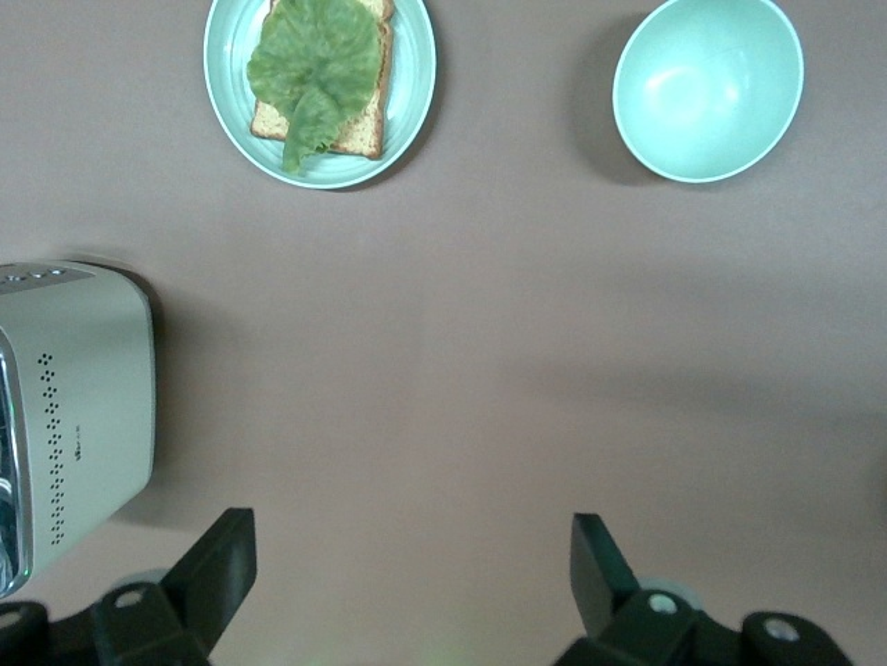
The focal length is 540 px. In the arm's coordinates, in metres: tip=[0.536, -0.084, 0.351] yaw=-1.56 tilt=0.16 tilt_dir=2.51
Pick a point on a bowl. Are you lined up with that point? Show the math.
Bowl: pixel (710, 70)
Where the gripper would land: (472, 323)
Offset right in the image ≈ 0.196 m
Offset up in the image ≈ 0.211 m
Image right, in the arm's axes = (cos(yaw), sin(yaw)) = (cos(-1.56), sin(-1.56)) = (0.011, -1.000)
Image up, in the arm's axes = (-sin(yaw), cos(yaw)) = (1.000, 0.011)
Move = offset right * image right + offset up * image up = 0.196 * (0.011, -1.000) + 0.211 * (1.000, 0.011) = (0.213, -0.194) m
Target = tip + move = (0.536, -0.084) + (0.213, -0.194) = (0.749, -0.278) m
Length of the move = sqrt(0.213^2 + (-0.194)^2) = 0.288 m
Lined up (within 0.02 m)? 0.288 >= 0.02, so no
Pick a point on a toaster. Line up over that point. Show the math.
Toaster: pixel (75, 319)
Where the gripper would land: (472, 323)
Offset right in the image ≈ -0.319 m
Offset up in the image ≈ 0.024 m
Image right, in the arm's axes = (cos(yaw), sin(yaw)) = (cos(-1.56), sin(-1.56)) = (0.011, -1.000)
Image up, in the arm's axes = (-sin(yaw), cos(yaw)) = (1.000, 0.011)
Move = offset right * image right + offset up * image up = -0.319 * (0.011, -1.000) + 0.024 * (1.000, 0.011) = (0.020, 0.319) m
Target = tip + move = (0.536, -0.084) + (0.020, 0.319) = (0.556, 0.235) m
Length of the move = sqrt(0.020^2 + 0.319^2) = 0.320 m
Lined up before the move (within 0.02 m)? 0.320 >= 0.02, so no
